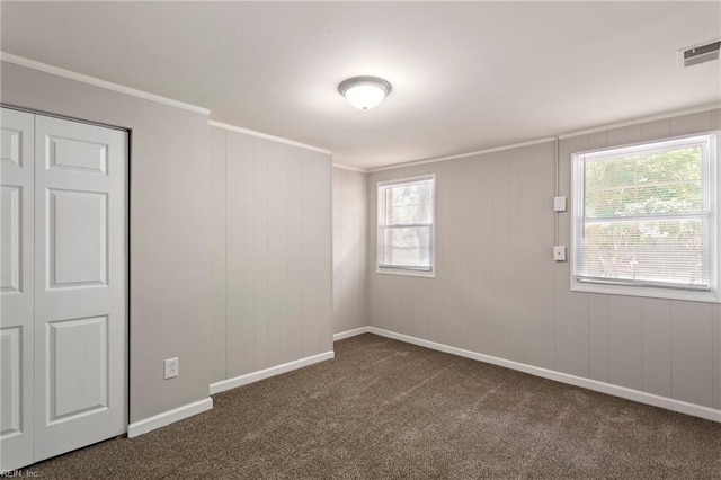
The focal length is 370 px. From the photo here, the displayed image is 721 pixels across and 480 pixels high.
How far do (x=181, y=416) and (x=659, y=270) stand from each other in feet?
12.7

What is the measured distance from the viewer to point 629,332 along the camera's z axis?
3.10 metres

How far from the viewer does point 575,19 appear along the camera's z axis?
168 cm

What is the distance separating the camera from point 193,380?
9.14 ft

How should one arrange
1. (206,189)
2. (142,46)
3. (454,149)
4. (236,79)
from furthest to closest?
(454,149), (206,189), (236,79), (142,46)

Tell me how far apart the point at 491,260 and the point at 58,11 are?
12.7ft

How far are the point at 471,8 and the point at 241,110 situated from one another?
1909mm

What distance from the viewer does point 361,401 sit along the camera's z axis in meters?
3.00

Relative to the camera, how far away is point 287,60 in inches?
81.0

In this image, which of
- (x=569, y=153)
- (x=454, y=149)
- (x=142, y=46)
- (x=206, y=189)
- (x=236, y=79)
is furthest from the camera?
(x=454, y=149)

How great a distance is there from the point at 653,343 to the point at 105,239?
4.16m

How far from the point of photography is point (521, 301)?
12.4 feet

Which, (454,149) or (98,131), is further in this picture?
(454,149)

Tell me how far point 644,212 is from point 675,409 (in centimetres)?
156

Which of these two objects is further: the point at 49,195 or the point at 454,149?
the point at 454,149

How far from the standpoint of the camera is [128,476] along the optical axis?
2.05 metres

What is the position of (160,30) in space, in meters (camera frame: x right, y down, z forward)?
(-0.96, -1.01, 1.78)

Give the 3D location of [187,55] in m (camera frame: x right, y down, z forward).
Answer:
(-0.95, -1.01, 2.02)

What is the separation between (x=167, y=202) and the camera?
2648 millimetres

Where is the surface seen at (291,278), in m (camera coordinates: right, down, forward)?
(-0.71, 0.40, 3.77)

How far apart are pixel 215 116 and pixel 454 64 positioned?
1948mm

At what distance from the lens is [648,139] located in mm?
3006

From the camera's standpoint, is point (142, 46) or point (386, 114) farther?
point (386, 114)
